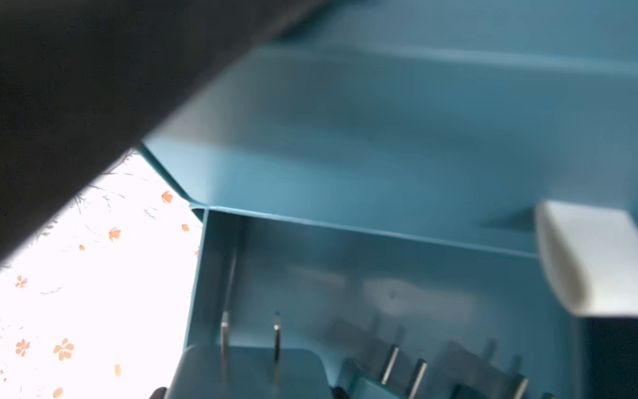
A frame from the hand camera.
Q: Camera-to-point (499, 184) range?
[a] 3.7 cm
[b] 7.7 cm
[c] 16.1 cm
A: [b]
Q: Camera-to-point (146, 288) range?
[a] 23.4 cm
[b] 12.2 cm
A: [a]
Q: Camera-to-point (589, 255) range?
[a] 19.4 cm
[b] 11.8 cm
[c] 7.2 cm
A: [c]
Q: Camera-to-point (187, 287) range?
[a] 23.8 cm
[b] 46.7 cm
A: [a]
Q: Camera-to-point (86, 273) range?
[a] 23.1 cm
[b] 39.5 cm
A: [a]
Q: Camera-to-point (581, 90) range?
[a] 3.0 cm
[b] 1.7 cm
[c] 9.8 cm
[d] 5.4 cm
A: [d]
